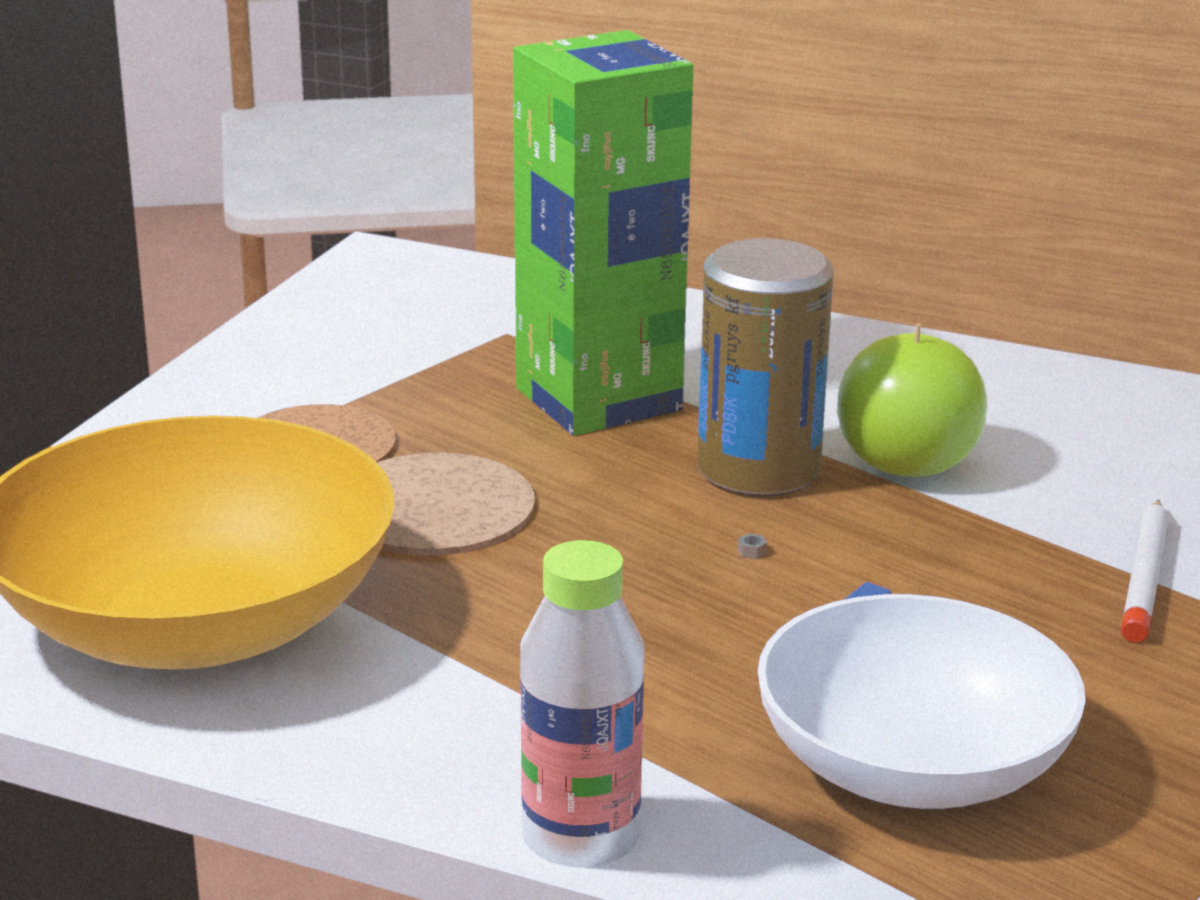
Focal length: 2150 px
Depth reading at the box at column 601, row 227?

Roughly 1135 mm from the viewpoint.

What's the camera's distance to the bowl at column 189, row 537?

Roughly 1060 mm from the viewpoint.

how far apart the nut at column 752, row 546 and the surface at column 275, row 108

The distance is about 1901 mm.

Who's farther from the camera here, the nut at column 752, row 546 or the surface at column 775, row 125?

It would be the surface at column 775, row 125.

